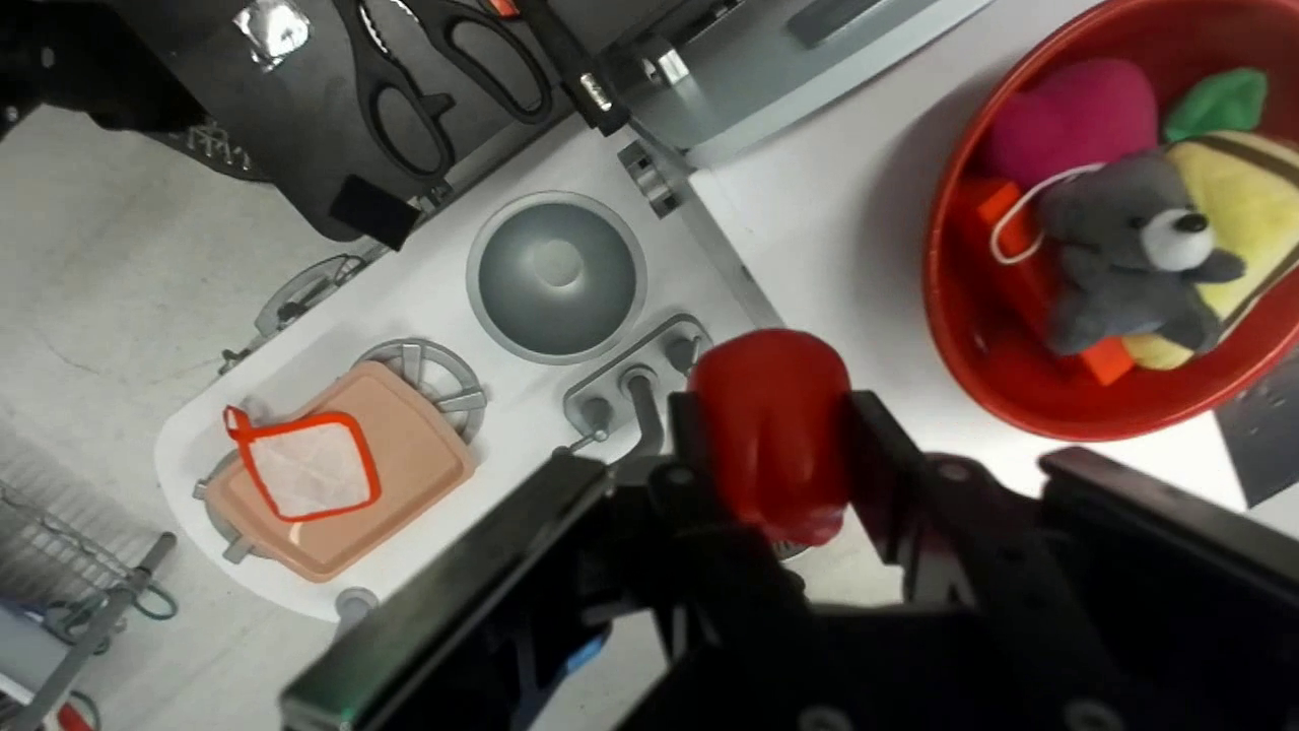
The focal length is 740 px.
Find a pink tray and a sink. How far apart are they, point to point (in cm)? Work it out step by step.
Pink tray: pixel (406, 437), depth ~ 69.9 cm
Sink: pixel (557, 279), depth ~ 69.4 cm
Offset in the image plane ~ 20.5 cm
Depth offset = 69.9 - 69.4 = 0.5 cm
Total distance = sqrt(offset in the image plane**2 + depth offset**2) = sqrt(20.5**2 + 0.5**2) = 20.5 cm
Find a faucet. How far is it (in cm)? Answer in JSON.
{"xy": [642, 406], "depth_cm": 66.0}
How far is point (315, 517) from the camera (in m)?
0.714
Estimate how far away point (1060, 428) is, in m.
0.275
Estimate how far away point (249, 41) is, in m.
0.358
